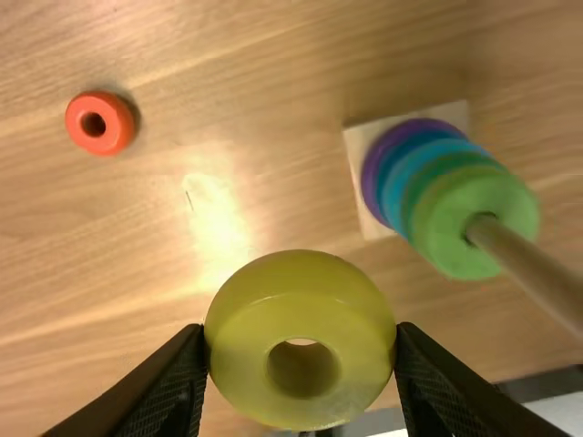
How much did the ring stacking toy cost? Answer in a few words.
Can't tell from the photo.
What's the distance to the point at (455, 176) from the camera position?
15.5 cm.
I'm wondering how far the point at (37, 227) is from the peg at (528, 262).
32.8 cm.
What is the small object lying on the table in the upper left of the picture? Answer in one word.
Ring
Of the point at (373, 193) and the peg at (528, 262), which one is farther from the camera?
The point at (373, 193).
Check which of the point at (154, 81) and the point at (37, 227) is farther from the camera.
The point at (37, 227).
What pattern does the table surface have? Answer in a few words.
Wood grain.
